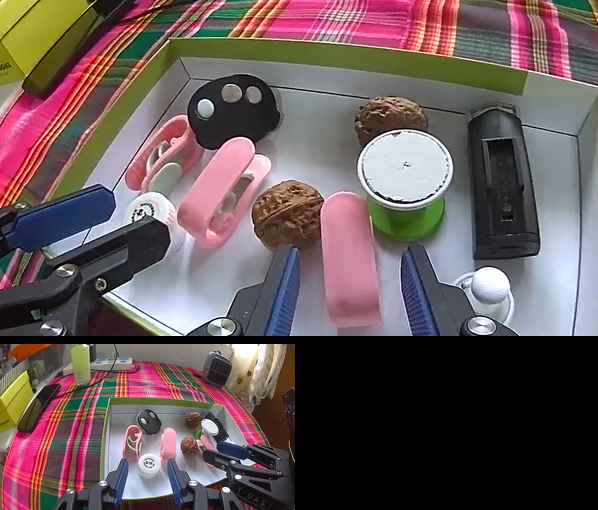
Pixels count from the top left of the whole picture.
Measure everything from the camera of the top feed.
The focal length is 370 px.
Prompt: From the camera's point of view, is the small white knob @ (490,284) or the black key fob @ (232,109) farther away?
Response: black key fob

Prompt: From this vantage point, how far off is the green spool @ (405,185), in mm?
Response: 126

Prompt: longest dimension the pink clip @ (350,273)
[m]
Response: 0.048

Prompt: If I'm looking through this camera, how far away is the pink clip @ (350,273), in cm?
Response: 11.8

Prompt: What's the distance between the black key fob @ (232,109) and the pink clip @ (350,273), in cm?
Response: 10.3

